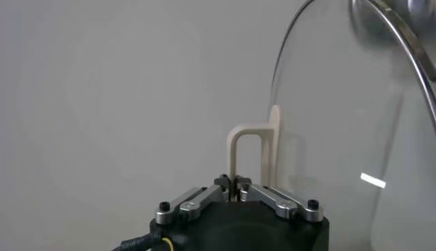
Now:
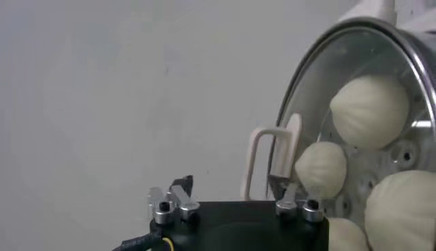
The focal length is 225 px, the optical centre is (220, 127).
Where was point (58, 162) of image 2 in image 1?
[104, 38]
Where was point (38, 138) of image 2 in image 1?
[82, 15]
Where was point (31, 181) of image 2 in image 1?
[84, 61]
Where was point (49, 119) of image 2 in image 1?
out of view
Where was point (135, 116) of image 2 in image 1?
out of view
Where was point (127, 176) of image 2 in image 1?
[175, 44]
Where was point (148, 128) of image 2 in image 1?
out of view
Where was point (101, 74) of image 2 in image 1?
out of view
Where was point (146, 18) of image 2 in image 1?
out of view
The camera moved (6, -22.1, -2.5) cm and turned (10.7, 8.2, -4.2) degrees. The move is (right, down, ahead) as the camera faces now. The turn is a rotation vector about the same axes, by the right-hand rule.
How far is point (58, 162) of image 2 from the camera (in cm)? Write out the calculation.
Match in image 1: (104, 38)
Lens distortion: small
Corrected for the turn = (104, 38) rotated by (-10.7, -8.2, 4.2) degrees = (74, 69)
Shift in y = 69 - 162 = -93 px
Pixels from centre = 69 - 127 = -58 px
Depth = (focal length * move down - pixels from centre * move ahead) / shift = (225 * (-22.1) - (-58) * (-2.5)) / (-93) = (-4972.5 - 145) / (-93) = -5117.5 / (-93) = 55.0 cm
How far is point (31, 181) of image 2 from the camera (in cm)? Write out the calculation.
Match in image 1: (84, 61)
Lens distortion: small
Corrected for the turn = (84, 61) rotated by (-10.7, -8.2, 4.2) degrees = (47, 89)
Shift in y = 89 - 181 = -92 px
Pixels from centre = 89 - 127 = -38 px
Depth = (focal length * move down - pixels from centre * move ahead) / shift = (225 * (-22.1) - (-38) * (-2.5)) / (-92) = (-4972.5 - 95) / (-92) = -5067.5 / (-92) = 55.1 cm
